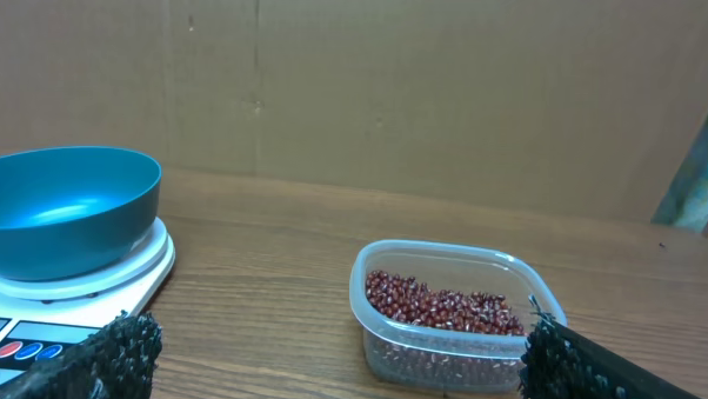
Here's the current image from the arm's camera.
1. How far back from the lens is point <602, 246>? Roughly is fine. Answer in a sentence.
It's about 540 millimetres away.
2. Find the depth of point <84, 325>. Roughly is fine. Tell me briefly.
289 millimetres.
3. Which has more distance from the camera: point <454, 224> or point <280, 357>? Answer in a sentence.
My answer is point <454, 224>.
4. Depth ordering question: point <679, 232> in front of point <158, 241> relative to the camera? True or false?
False.
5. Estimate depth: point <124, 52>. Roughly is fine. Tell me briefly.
563 millimetres from the camera.
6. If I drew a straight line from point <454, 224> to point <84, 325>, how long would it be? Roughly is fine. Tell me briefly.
About 444 millimetres.
